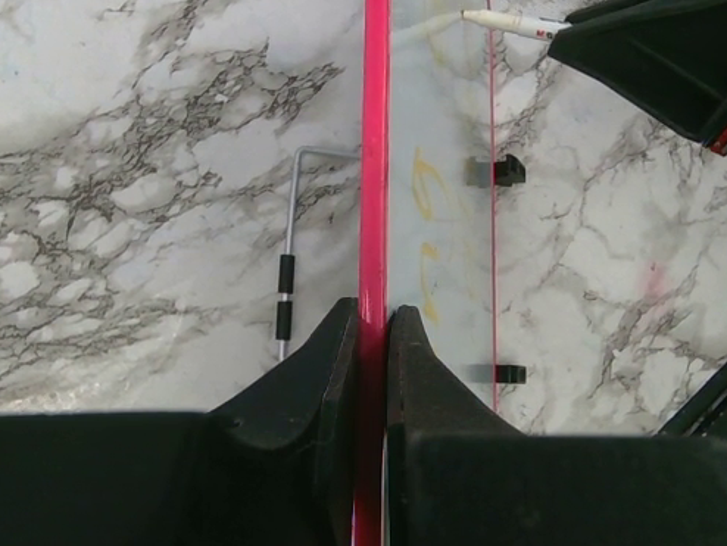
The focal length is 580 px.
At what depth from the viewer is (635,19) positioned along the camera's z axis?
231 millimetres

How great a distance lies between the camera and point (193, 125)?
0.39 meters

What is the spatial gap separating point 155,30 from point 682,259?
17.88 inches

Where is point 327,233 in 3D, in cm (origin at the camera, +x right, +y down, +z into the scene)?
(-2.5, -2.8, 40.9)

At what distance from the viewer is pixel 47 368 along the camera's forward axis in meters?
0.36

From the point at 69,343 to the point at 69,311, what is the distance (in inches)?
0.78

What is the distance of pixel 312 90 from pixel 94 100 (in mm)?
145

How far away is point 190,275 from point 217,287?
18 millimetres

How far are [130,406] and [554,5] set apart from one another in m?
0.45

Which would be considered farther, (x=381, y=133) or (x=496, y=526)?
(x=381, y=133)

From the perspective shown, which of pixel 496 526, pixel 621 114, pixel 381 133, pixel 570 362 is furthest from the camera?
pixel 621 114

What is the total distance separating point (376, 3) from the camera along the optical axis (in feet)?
0.46

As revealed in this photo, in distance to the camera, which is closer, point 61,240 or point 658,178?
point 61,240

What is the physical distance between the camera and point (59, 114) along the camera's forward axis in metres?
0.38

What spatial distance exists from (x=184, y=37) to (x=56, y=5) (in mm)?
81

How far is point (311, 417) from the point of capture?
7.8 centimetres

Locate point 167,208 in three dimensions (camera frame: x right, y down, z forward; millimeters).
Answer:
(-129, -43, 385)

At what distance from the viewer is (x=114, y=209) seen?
37.7 centimetres

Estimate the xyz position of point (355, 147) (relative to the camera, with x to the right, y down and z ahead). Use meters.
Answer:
(-0.006, -0.092, 0.419)

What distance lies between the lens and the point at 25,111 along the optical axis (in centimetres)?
37.0

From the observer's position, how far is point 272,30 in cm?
41.4

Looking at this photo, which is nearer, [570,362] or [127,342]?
[127,342]

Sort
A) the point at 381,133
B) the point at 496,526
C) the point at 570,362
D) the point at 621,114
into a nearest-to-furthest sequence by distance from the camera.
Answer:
the point at 496,526, the point at 381,133, the point at 570,362, the point at 621,114
